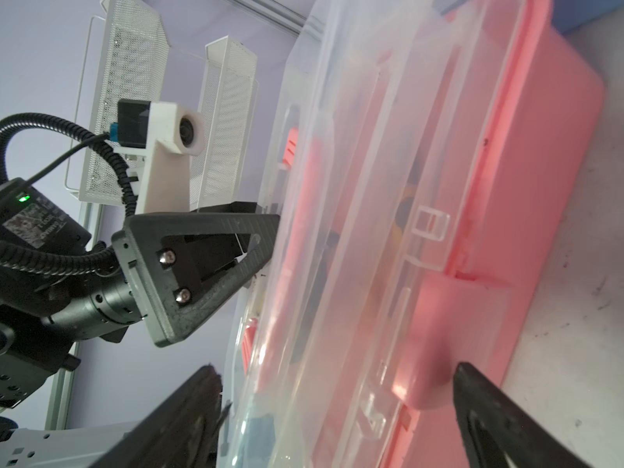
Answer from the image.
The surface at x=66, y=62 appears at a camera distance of fifty-five centimetres.
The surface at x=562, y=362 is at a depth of eleven centimetres.
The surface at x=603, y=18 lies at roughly twelve centimetres from the camera.
